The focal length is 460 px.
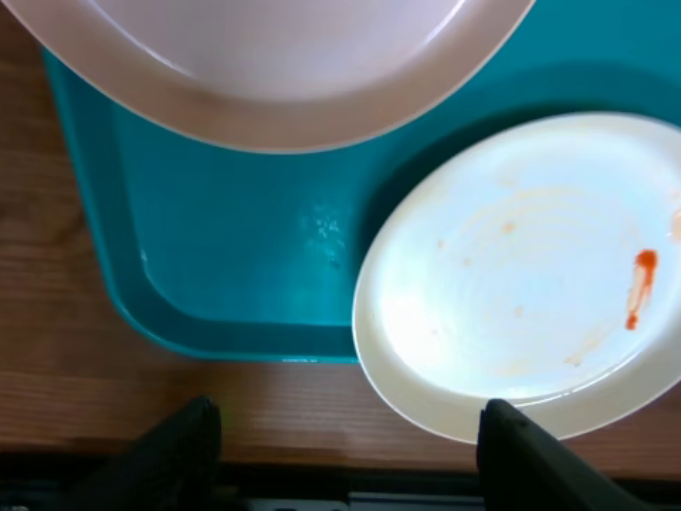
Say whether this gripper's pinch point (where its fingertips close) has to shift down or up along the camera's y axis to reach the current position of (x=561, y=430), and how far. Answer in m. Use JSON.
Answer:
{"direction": "down", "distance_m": 0.071}

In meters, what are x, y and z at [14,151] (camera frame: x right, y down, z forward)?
(-0.145, -0.046, 0.206)

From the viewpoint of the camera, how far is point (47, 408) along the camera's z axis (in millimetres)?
291

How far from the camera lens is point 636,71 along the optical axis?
189mm

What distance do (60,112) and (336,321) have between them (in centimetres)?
16.2

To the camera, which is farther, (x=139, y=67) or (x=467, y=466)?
(x=467, y=466)

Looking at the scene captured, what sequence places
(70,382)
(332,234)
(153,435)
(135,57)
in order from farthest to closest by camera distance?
(70,382)
(332,234)
(135,57)
(153,435)

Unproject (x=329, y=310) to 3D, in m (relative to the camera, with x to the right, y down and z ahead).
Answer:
(-0.006, 0.030, 0.254)

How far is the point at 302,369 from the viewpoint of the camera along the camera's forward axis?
0.28 meters

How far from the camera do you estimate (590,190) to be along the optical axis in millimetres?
213

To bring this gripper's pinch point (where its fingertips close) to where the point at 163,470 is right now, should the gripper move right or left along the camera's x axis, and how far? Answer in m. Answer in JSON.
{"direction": "left", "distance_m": 0.027}

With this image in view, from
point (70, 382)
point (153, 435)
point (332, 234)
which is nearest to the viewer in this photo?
point (153, 435)

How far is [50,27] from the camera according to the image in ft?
0.52

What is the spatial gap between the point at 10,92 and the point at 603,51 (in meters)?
0.25

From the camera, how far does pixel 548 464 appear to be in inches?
2.57

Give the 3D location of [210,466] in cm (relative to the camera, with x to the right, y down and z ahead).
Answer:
(-2.6, 4.2, 9.1)

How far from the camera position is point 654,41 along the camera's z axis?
183mm

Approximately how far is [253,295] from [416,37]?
0.491 feet

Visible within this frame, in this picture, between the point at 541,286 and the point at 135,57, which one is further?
the point at 541,286

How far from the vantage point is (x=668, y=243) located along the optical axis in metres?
0.23

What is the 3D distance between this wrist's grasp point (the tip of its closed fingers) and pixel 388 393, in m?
0.16

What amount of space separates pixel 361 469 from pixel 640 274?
218 mm

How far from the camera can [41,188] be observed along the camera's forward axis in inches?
8.52

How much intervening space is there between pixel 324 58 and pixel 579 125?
0.11m

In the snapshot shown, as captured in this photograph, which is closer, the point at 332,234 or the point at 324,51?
the point at 324,51

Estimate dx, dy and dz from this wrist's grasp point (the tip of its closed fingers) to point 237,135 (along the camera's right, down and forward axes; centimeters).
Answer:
(-4.2, -8.1, 8.8)
